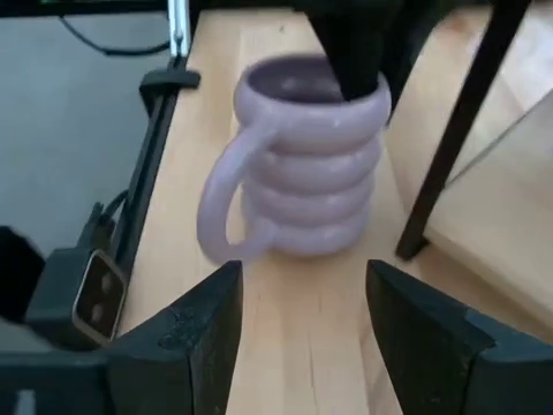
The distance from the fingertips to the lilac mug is 8.9 cm.
